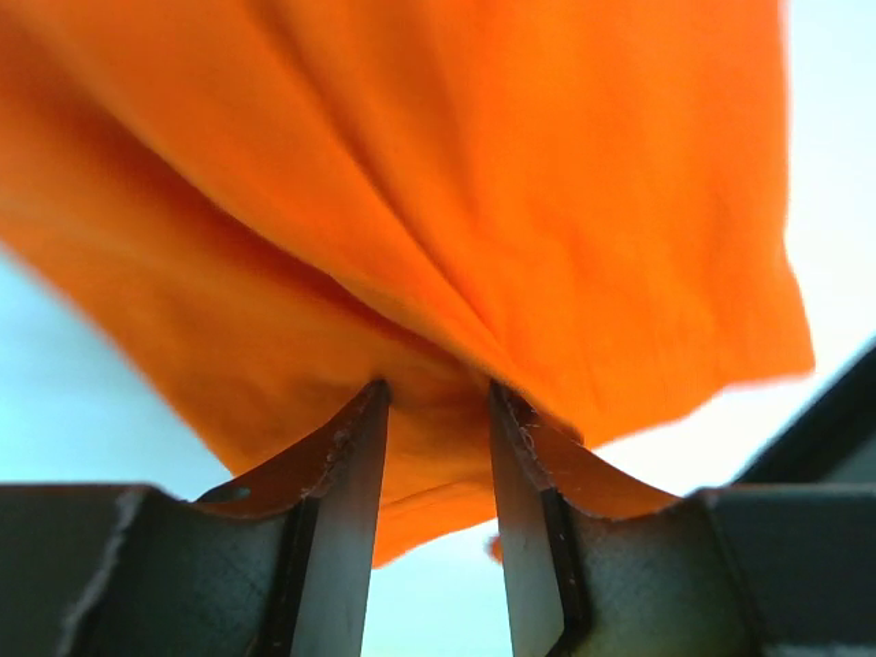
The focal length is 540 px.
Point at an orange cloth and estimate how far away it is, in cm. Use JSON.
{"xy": [299, 199], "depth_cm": 12.0}
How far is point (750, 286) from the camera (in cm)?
14.4
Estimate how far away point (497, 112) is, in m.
0.116
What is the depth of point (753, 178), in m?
0.129
